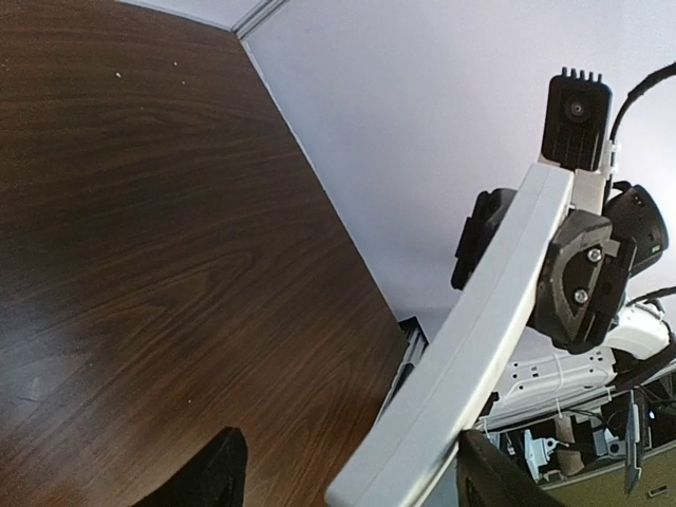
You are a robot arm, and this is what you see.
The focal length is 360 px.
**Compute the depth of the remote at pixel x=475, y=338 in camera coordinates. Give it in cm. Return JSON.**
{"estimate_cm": 9.3}

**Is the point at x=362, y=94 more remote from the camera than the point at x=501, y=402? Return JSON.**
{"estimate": true}

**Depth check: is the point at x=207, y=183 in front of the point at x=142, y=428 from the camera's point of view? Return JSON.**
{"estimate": false}

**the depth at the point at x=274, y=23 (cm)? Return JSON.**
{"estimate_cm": 61.4}

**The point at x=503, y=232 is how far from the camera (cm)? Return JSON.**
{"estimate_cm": 11.1}

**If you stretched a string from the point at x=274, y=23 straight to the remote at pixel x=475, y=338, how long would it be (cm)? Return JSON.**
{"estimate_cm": 76.0}

